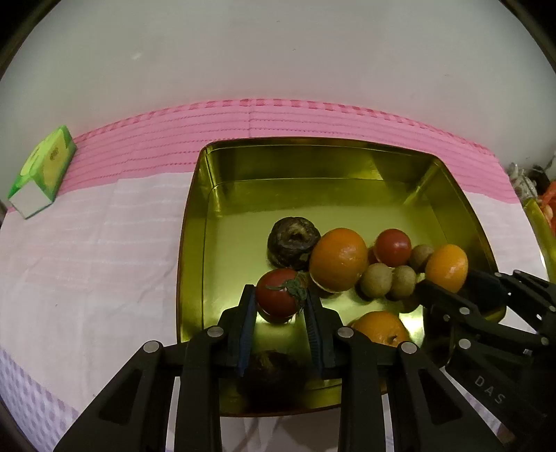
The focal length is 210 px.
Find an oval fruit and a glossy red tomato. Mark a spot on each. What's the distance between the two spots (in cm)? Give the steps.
Oval fruit: at (338, 263), depth ≈ 12.3 cm
Glossy red tomato: at (392, 245), depth ≈ 13.9 cm
Difference in the image plane ≈ 4.8 cm
Depth difference = 13.9 - 12.3 = 1.6 cm
Total distance = sqrt(difference in the image plane^2 + depth difference^2) = sqrt(4.8^2 + 1.6^2) = 5.1 cm
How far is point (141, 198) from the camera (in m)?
0.177
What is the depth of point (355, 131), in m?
0.253
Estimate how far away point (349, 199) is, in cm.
18.9
